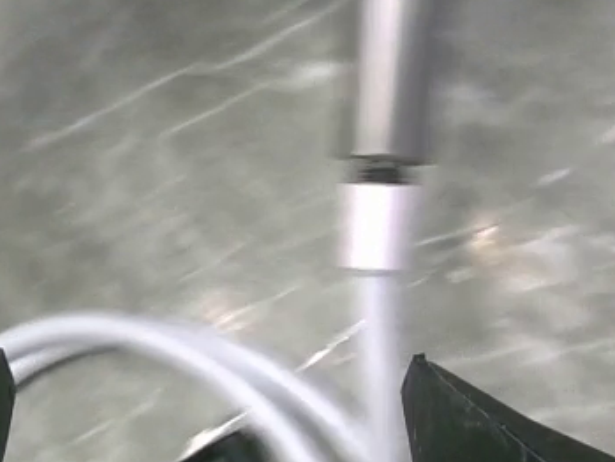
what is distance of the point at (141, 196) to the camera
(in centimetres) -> 35.8 cm
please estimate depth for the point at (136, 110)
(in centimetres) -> 37.1 cm
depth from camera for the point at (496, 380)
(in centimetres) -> 29.0 cm
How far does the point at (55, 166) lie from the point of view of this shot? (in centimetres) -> 37.8 cm
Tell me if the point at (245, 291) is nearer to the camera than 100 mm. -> no
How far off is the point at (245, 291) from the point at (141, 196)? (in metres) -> 0.079 m
